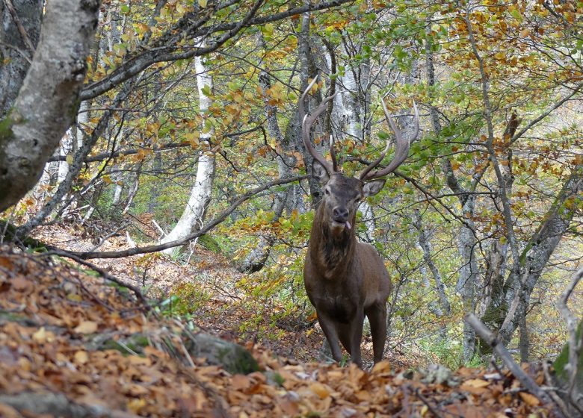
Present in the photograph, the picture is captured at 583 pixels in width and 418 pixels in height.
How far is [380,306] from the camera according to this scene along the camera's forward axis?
708 inches

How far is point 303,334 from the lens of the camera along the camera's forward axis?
22828 mm

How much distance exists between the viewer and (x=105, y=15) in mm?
20422

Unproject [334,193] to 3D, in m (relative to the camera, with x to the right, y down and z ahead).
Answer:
(0.49, -0.18, 15.46)

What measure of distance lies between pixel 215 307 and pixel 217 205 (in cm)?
2402

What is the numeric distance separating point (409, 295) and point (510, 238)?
13109mm

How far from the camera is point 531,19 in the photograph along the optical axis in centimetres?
1916

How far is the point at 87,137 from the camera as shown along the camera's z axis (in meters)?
15.1

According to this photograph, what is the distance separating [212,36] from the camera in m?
28.8

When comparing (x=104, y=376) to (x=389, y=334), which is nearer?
(x=104, y=376)

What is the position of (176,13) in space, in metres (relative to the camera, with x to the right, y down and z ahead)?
(-1.31, -2.22, 15.30)

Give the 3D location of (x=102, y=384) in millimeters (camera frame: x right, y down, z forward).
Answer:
(-788, 729, 5602)

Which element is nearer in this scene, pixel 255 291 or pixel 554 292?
pixel 255 291

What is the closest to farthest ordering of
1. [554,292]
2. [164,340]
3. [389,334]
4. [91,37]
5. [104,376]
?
[104,376] < [164,340] < [91,37] < [389,334] < [554,292]

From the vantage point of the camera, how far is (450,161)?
22.7 metres

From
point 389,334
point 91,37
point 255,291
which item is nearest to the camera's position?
point 91,37

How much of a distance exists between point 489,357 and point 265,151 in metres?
6.60

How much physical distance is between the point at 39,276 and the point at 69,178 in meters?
5.62

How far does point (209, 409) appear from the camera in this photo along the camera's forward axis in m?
6.04

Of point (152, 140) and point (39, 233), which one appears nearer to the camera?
point (152, 140)

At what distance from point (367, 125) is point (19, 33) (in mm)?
12244

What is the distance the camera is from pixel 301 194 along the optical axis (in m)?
33.1

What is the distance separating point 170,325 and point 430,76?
21191 mm
